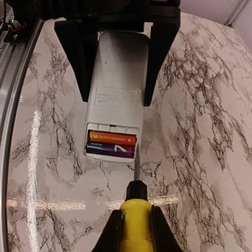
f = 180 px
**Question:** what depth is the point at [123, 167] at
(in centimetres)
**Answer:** 28.3 centimetres.

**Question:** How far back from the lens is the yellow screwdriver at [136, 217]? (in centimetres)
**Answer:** 8.3 centimetres.

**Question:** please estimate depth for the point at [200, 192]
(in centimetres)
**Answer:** 28.7 centimetres.

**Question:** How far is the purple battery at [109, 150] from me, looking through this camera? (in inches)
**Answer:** 6.5 inches.

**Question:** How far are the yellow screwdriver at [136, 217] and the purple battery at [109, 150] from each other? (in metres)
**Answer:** 0.088 metres.

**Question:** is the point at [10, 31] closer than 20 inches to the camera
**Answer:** Yes.

